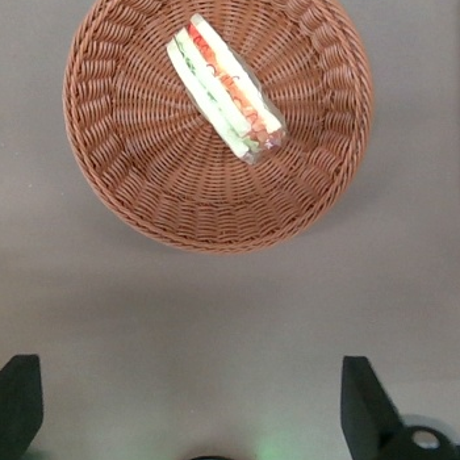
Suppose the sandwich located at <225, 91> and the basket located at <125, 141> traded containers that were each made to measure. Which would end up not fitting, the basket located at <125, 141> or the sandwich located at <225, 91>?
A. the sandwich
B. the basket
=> B. the basket
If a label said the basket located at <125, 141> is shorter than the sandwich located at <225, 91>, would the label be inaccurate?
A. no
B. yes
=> B. yes
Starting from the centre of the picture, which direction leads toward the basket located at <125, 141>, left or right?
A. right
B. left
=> B. left
